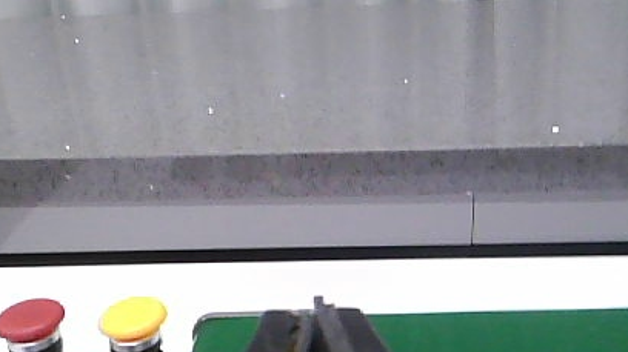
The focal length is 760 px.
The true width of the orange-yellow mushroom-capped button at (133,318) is 4 centimeters.
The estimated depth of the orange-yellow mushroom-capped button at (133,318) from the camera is 42 centimeters.
